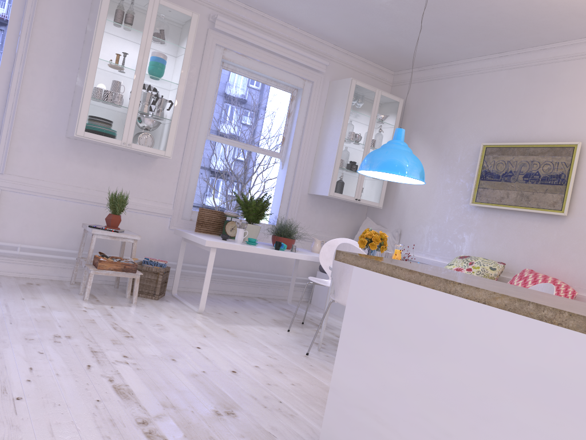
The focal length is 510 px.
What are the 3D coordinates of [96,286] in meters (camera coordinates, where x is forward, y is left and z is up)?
(4.47, 1.73, -0.59)

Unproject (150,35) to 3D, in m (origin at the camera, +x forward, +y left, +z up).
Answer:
(4.30, 1.20, 1.56)

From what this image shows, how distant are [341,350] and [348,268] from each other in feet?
4.32

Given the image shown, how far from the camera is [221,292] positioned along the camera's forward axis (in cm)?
532

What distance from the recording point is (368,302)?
6.47ft

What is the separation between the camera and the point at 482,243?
16.2 feet

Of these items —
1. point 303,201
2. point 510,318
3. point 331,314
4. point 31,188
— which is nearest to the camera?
point 510,318

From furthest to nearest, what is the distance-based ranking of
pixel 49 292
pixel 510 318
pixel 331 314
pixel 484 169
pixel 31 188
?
1. pixel 331 314
2. pixel 484 169
3. pixel 31 188
4. pixel 49 292
5. pixel 510 318

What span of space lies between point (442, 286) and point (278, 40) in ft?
13.8

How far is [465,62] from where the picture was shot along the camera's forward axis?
539 centimetres

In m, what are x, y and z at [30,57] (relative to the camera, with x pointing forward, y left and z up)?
(4.18, 2.16, 1.34)

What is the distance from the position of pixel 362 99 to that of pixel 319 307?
7.73ft

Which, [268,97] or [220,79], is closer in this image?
[220,79]

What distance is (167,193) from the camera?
4.94 m

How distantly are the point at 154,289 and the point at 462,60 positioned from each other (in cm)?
392

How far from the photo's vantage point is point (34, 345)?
271 centimetres

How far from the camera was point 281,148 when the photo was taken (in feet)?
18.9

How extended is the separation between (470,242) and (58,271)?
388 cm

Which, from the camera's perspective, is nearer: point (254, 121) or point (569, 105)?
point (569, 105)

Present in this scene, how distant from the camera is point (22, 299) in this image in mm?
3581

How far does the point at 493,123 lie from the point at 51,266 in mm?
4372

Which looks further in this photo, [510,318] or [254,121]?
[254,121]

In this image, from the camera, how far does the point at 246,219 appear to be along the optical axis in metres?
4.86
